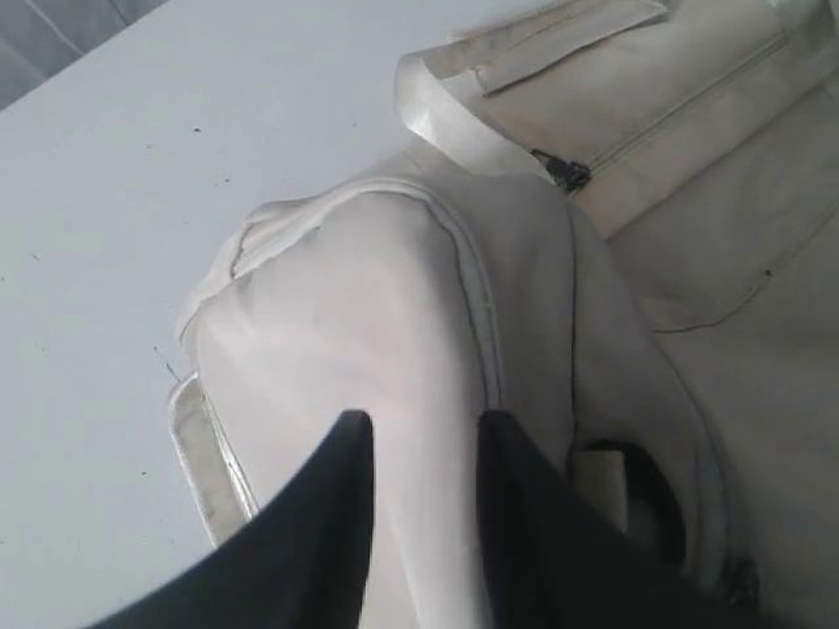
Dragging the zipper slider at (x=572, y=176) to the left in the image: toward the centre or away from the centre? toward the centre
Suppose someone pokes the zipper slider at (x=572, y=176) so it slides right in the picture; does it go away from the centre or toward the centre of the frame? away from the centre
